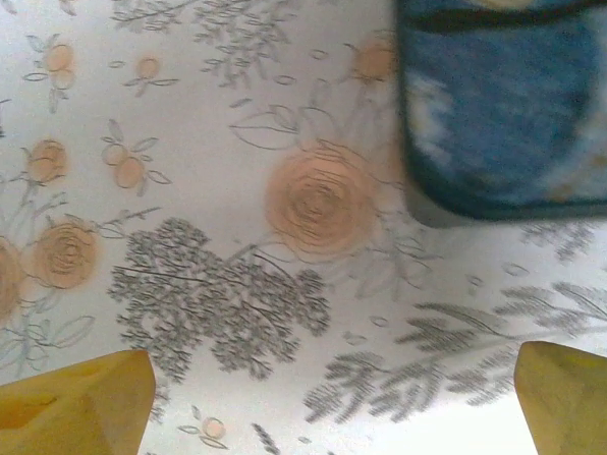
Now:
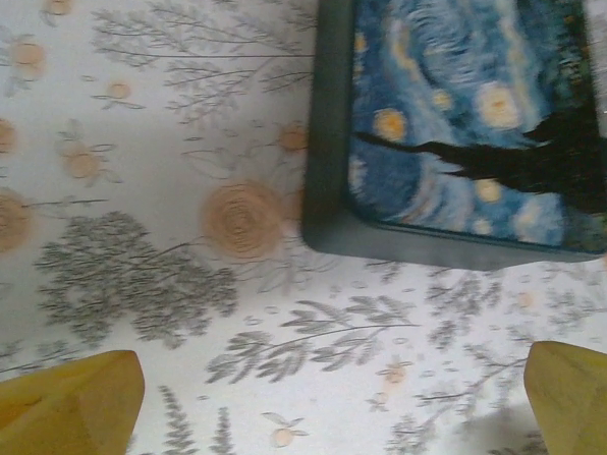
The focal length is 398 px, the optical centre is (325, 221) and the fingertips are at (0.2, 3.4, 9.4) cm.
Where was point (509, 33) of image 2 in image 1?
out of view
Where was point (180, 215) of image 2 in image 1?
[241, 209]
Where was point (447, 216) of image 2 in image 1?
out of view
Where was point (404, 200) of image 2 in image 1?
[555, 142]
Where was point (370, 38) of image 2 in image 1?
out of view
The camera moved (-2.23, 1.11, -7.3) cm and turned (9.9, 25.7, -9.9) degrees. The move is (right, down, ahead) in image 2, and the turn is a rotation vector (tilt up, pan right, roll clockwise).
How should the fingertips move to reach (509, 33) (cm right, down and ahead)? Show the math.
Match in image 1: out of view, so can't triangulate
Depth by eye ≈ 18.1 cm
Right of the camera ≈ 8.5 cm
Down from the camera ≈ -8.7 cm
Offset = (right, down, depth) − fingertips = (8.5, -8.7, 18.1) − (0.2, 3.4, 9.4) = (8.3, -12.1, 8.7) cm
Would closing now pinch that exact spot? no
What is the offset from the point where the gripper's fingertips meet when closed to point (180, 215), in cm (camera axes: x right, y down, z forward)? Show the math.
Match in image 1: (241, 209)
Lens distortion: small
With the camera's turn undone = (241, 209) rotated by (-9.9, -25.7, 9.9) degrees = (15, 248)
Parallax in x = 15 − 180 = -165 px
Pixels from centre = 15 − 325 = -310 px
Depth = (focal length × move right − pixels from centre × move ahead) ÷ parallax = (398 × (-2.23) − (-310) × (-7.3)) ÷ (-165) = (-887.54 − 2263) ÷ (-165) = -3150.54 ÷ (-165) = 19.1 cm
Right of the camera = (x − centre x) × depth ÷ focal length = (180 − 325) × 19.1 ÷ 398 = -7.0 cm
Down from the camera = (y − centre y) × depth ÷ focal length = (215 − 221) × 19.1 ÷ 398 = -0.3 cm
Offset = (right, down, depth) − fingertips = (-7.0, -0.3, 19.1) − (0.2, 3.4, 9.4) = (-7.2, -3.7, 9.7) cm
Would closing now pinch that exact spot? no
